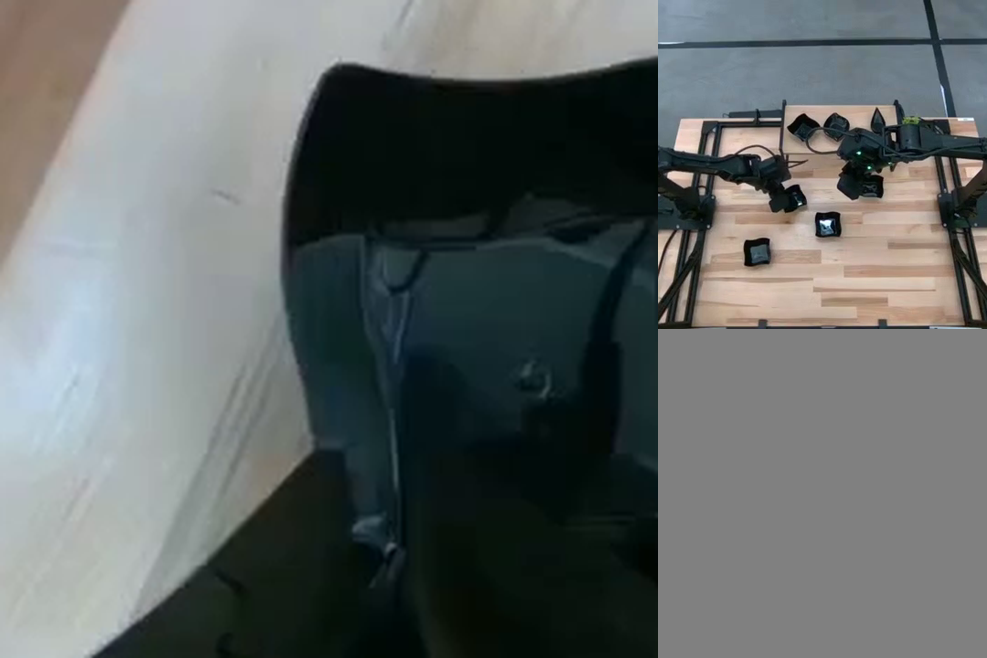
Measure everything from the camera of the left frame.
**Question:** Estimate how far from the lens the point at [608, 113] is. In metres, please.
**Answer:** Around 0.130 metres.

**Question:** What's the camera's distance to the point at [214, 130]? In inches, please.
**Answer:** The camera is 6.1 inches from the point at [214, 130].

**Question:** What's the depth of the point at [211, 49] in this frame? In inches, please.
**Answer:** The point at [211, 49] sits about 6.2 inches away.

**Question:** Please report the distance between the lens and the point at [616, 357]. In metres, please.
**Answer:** The point at [616, 357] sits about 0.134 metres away.

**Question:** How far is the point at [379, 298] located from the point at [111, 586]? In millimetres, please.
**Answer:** Best guess: 66 millimetres.

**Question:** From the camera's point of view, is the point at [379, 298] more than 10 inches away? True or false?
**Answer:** False

